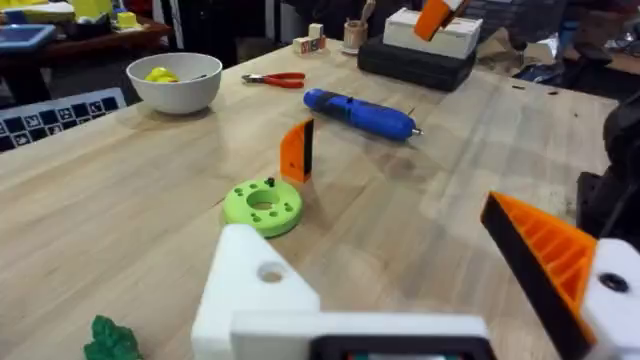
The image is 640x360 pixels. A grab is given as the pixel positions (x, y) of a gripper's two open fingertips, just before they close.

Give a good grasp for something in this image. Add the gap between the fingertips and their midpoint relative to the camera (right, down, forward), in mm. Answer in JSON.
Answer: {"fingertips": [[274, 134], [318, 149]], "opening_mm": 65, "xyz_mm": [-27, -52, 456]}

